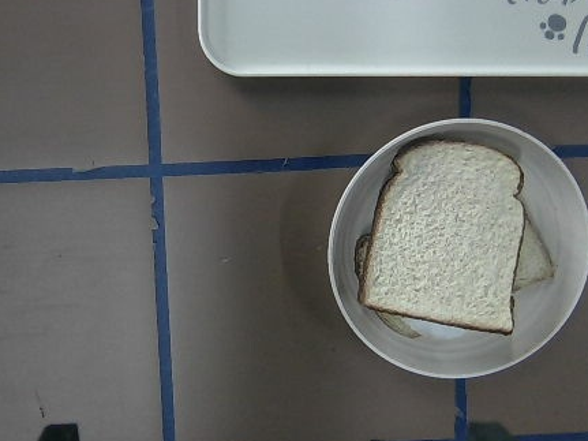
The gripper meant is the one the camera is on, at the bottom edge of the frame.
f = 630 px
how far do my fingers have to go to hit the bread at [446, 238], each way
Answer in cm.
15cm to the right; 0cm up; 31cm forward.
